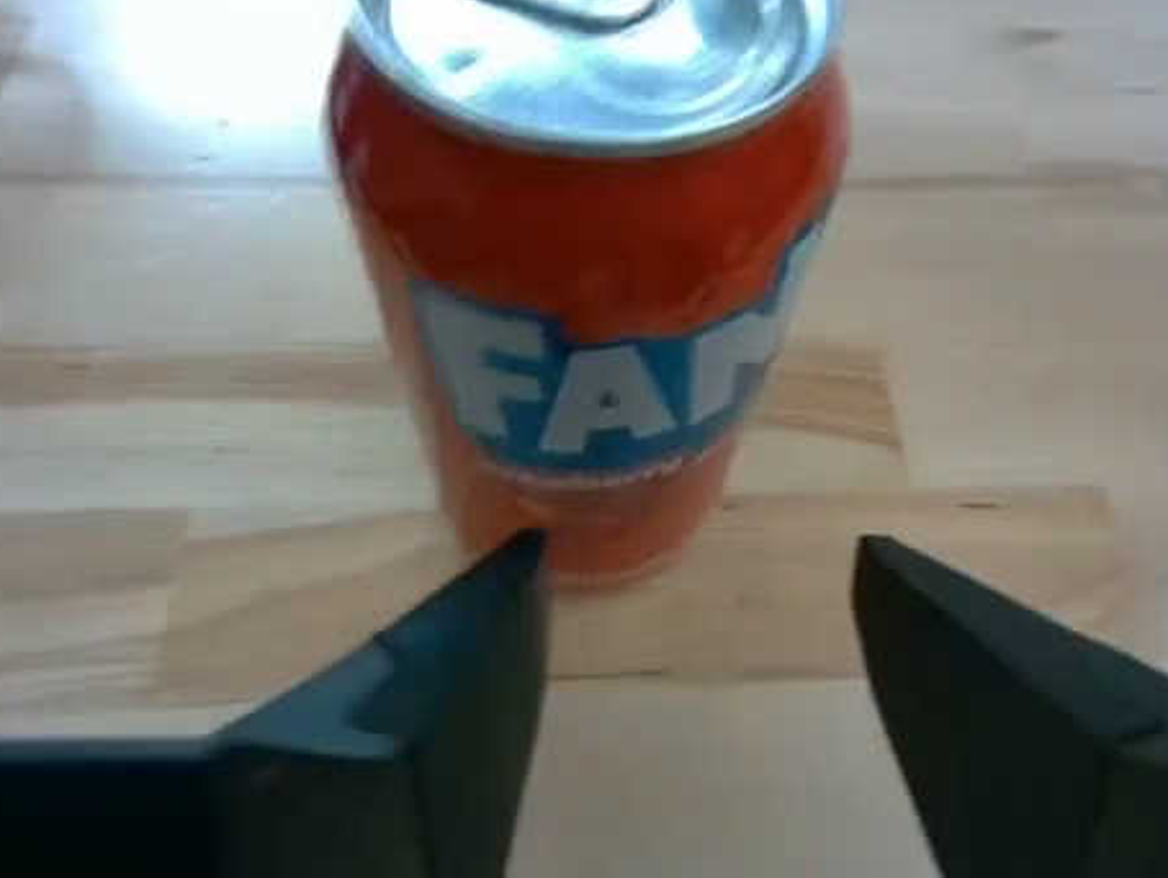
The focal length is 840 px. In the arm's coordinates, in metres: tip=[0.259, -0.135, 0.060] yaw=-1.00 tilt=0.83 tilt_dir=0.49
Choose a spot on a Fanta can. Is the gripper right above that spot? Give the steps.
Fanta can: pixel (598, 235)
Spot straight below the gripper: (642, 675)
Offset right in the picture ≈ -0.016 m
Offset up in the picture ≈ 0.025 m
Picture right, in the arm's axes = (cos(yaw), sin(yaw)) = (cos(-1.00), sin(-1.00)) = (0.540, -0.841)
Picture up, in the arm's axes = (-sin(yaw), cos(yaw)) = (0.841, 0.540)
Move = offset right * picture right + offset up * picture up = -0.016 * (0.540, -0.841) + 0.025 * (0.841, 0.540) = (0.012, 0.027) m
Target = tip + move = (0.259, -0.135) + (0.012, 0.027) = (0.271, -0.108) m
Distance to move = sqrt(0.012^2 + 0.027^2) = 0.030 m
Lined up (within 0.02 m)? 0.030 >= 0.02, so no
